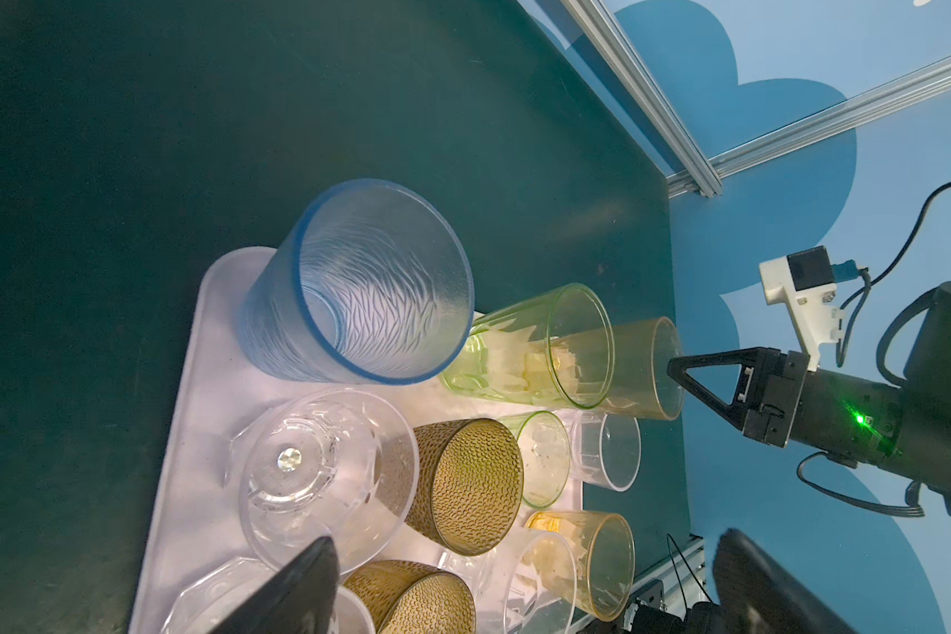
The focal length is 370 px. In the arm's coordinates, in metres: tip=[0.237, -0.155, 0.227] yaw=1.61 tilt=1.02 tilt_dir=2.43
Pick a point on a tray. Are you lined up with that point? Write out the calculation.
Tray: pixel (228, 394)
Going straight down, the gripper lands at: (271, 477)
Gap right in the image: about -0.027 m
Gap up in the image: about 0.046 m
Image right, in the arm's axes = (cos(yaw), sin(yaw)) = (cos(1.61), sin(1.61)) = (-0.039, 0.999)
Image up, in the arm's axes = (-sin(yaw), cos(yaw)) = (-0.999, -0.039)
Move = gap right * image right + gap up * image up = -0.027 * (-0.039, 0.999) + 0.046 * (-0.999, -0.039) = (-0.045, -0.029) m
New position = tip + move = (0.237, -0.155) + (-0.045, -0.029) = (0.192, -0.184) m
Distance to move = sqrt((-0.045)^2 + (-0.029)^2) = 0.054 m
Lined up (within 0.02 m)? 0.054 >= 0.02, so no
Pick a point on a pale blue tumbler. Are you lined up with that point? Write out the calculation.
Pale blue tumbler: pixel (357, 306)
Going straight down, the gripper lands at: (271, 477)
Gap right in the image: about 0.028 m
Gap up in the image: about 0.100 m
Image right, in the arm's axes = (cos(yaw), sin(yaw)) = (cos(1.61), sin(1.61)) = (-0.039, 0.999)
Image up, in the arm's axes = (-sin(yaw), cos(yaw)) = (-0.999, -0.039)
Move = gap right * image right + gap up * image up = 0.028 * (-0.039, 0.999) + 0.100 * (-0.999, -0.039) = (-0.101, 0.024) m
New position = tip + move = (0.237, -0.155) + (-0.101, 0.024) = (0.136, -0.131) m
Distance to move = sqrt((-0.101)^2 + 0.024^2) = 0.104 m
Lined up (within 0.02 m)? 0.104 >= 0.02, so no
